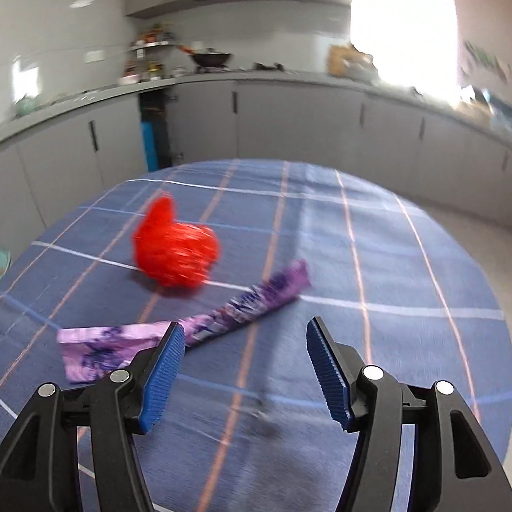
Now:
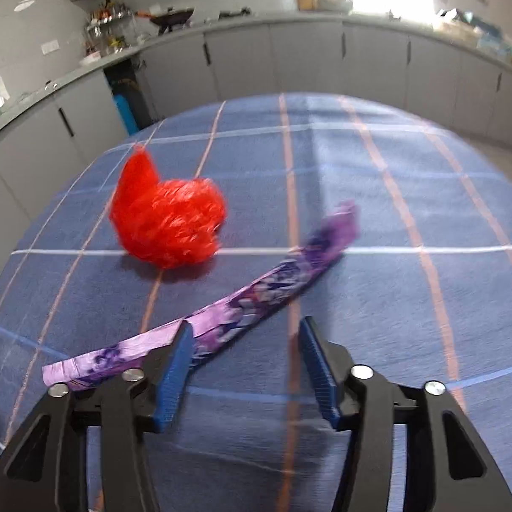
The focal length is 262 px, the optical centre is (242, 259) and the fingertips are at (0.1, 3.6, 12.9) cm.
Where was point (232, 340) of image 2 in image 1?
[202, 341]
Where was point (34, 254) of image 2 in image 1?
[54, 250]
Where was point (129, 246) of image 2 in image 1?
[140, 264]
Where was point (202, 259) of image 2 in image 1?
[194, 284]
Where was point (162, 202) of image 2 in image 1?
[172, 237]
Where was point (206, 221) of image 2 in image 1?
[202, 257]
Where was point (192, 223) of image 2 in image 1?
[191, 256]
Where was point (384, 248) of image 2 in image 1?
[333, 300]
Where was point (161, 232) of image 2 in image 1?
[167, 258]
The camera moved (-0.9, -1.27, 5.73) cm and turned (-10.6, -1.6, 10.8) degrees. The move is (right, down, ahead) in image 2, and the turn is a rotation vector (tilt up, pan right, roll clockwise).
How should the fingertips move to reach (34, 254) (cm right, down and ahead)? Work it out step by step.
Same point in image 1: (54, 250)
Lens distortion: too large to triangulate
Depth: about 21.4 cm
Right of the camera: about -22.2 cm
Down from the camera: about -0.4 cm
From the fingertips = (right, down, depth) - fingertips = (-22.2, -0.4, 21.4) - (0.1, 3.6, 12.9) = (-22.3, -4.0, 8.5) cm
Between the fingers? no
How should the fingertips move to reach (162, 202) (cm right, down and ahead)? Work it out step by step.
Same point in image 1: (172, 237)
Lens distortion: too large to triangulate
Depth: about 14.5 cm
Right of the camera: about -4.6 cm
Down from the camera: about -3.3 cm
From the fingertips = (right, down, depth) - fingertips = (-4.6, -3.3, 14.5) - (0.1, 3.6, 12.9) = (-4.7, -6.9, 1.6) cm
Between the fingers? no
